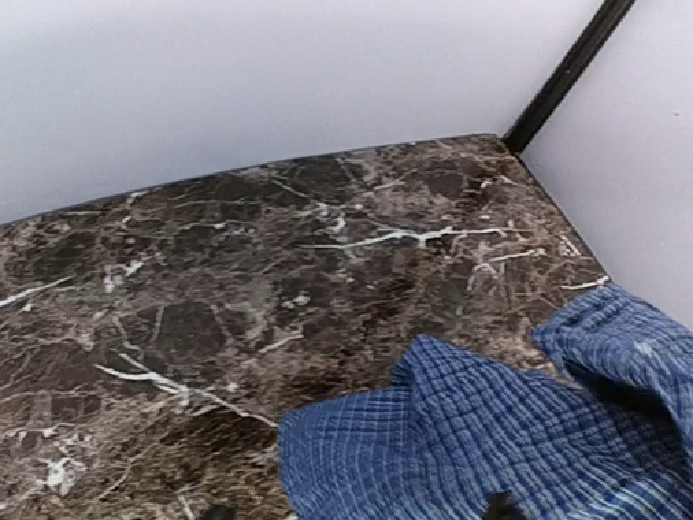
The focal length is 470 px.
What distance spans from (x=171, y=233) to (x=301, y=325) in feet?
0.501

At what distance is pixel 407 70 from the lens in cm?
51.6

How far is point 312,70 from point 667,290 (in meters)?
0.582

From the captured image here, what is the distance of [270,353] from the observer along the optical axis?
0.394m

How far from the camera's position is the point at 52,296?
1.154ft

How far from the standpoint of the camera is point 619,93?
1.951 ft

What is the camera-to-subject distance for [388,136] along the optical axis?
0.604 m

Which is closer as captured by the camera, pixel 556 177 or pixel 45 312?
pixel 45 312

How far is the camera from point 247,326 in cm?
40.2

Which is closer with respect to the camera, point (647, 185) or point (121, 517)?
point (121, 517)

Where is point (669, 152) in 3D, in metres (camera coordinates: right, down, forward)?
(0.459, -0.158, 0.551)

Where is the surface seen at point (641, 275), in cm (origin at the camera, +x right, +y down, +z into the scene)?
(45.5, 2.0, 62.7)

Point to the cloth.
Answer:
(526, 463)

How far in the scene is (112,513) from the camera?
0.277 m

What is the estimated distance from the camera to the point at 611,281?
0.628 m

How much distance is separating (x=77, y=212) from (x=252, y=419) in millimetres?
259

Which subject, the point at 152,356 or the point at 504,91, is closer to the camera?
the point at 152,356

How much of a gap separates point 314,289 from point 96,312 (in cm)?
20.2
